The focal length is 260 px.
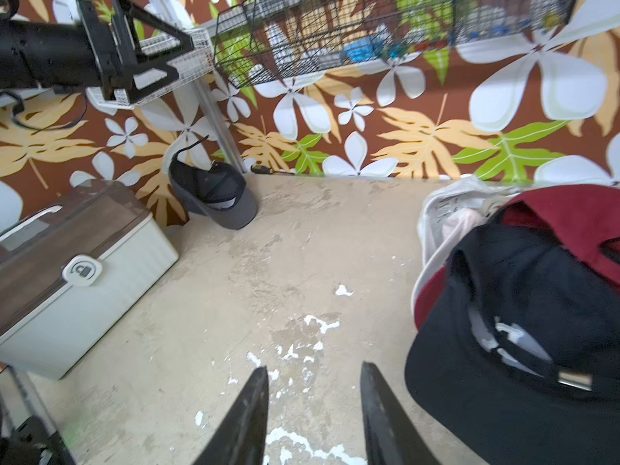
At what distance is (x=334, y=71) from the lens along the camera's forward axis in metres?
0.598

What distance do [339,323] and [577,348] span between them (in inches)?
10.65

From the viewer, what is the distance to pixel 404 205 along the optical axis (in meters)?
0.568

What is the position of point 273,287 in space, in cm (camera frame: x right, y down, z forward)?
(-7.1, 10.0, 50.6)

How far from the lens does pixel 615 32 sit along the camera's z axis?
365 mm

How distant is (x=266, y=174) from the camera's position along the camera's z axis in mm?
871

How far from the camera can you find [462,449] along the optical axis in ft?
0.893

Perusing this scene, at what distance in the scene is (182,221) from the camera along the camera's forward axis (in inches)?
33.29

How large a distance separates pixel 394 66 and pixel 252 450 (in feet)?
2.031

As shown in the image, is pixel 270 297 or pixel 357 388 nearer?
pixel 357 388

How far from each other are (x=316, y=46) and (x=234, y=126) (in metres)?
0.399

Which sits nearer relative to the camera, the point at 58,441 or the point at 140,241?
the point at 58,441

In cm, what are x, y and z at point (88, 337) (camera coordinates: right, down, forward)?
(-43.6, 19.3, 51.9)

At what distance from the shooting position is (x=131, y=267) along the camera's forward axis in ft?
1.842

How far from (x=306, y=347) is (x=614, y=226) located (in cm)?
38.0

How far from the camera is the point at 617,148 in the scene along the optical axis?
0.439 metres

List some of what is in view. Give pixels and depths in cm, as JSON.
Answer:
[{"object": "red cap", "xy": [594, 217], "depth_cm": 25.9}, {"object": "dark grey cap", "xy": [215, 197], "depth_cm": 82.2}, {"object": "metal buckle", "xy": [574, 380], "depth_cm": 23.3}]
